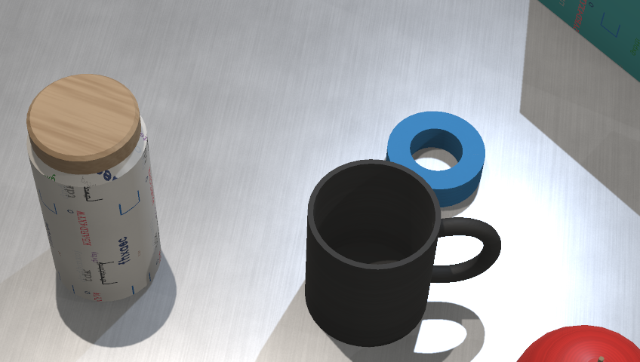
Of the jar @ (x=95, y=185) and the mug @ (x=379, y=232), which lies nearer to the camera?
The jar.
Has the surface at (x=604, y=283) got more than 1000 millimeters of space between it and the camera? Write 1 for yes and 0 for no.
0
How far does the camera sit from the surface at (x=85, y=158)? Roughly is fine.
684 millimeters.
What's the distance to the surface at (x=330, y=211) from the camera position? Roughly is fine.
776 millimeters.
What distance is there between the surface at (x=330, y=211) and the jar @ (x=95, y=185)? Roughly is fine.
143 millimeters.
